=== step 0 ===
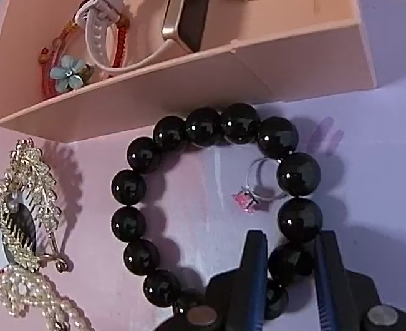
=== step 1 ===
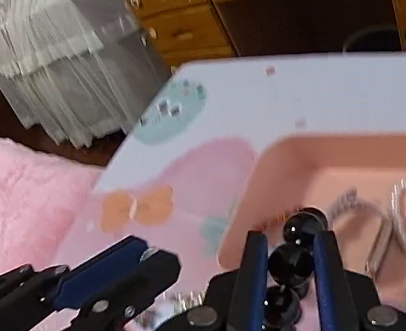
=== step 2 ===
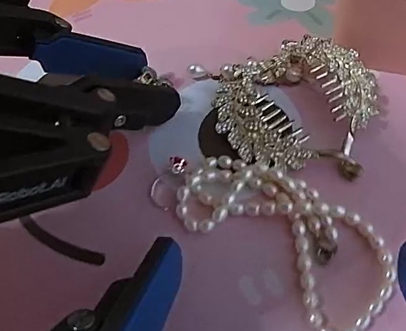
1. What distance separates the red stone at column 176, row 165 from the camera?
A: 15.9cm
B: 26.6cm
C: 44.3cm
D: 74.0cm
A
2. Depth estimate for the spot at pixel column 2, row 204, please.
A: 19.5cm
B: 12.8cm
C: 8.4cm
C
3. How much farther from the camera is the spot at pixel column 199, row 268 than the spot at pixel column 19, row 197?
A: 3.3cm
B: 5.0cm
B
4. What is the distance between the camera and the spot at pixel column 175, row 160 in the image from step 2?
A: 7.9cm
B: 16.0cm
B
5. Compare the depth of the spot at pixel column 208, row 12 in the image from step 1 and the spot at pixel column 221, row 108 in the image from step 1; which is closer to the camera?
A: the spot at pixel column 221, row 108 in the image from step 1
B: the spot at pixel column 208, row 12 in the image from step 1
A
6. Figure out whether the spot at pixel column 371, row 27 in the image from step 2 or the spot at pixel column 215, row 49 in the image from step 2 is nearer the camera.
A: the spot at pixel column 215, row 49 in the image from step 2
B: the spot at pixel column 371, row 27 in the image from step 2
B
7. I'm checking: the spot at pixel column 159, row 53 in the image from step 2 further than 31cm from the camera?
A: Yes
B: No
B
